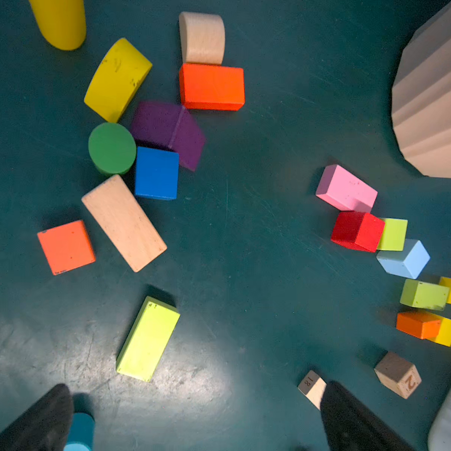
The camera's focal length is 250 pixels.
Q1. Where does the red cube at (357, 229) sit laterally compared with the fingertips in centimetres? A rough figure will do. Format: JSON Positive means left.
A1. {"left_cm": -15}

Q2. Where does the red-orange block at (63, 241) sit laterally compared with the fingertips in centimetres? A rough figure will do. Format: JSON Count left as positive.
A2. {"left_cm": 9}

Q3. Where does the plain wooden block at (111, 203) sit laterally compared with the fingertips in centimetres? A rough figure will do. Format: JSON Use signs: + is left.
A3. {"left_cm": 6}

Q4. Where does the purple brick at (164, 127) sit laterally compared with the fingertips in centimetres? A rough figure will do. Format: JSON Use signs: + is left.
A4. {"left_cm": 2}

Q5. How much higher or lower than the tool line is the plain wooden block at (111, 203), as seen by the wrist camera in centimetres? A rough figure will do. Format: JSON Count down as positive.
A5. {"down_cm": -3}

